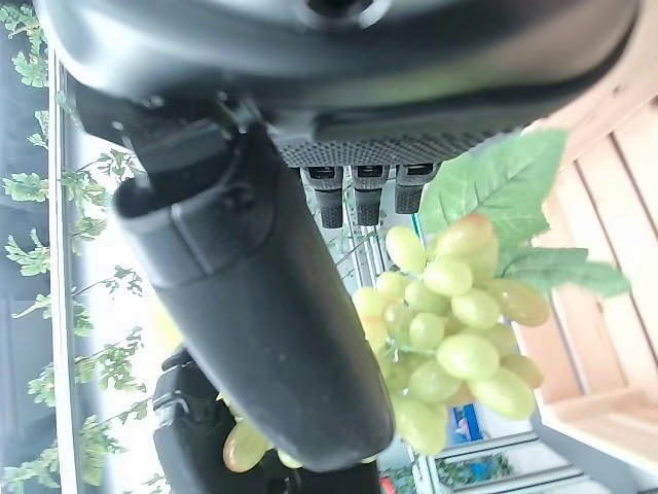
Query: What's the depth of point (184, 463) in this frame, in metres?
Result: approx. 0.143 m
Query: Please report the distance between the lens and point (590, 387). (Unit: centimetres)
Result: approx. 41.2 cm
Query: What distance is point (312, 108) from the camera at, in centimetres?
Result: approx. 5.1 cm
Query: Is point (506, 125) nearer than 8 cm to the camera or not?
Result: yes
